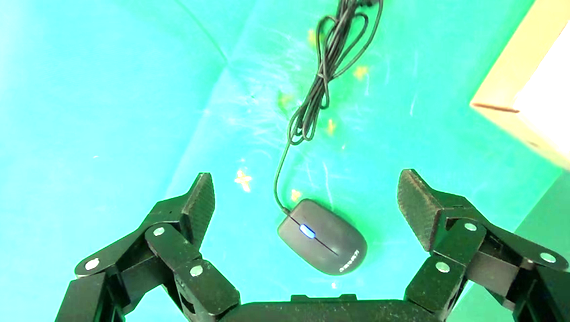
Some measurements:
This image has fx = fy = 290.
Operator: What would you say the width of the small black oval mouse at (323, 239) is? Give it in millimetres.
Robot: 60 millimetres
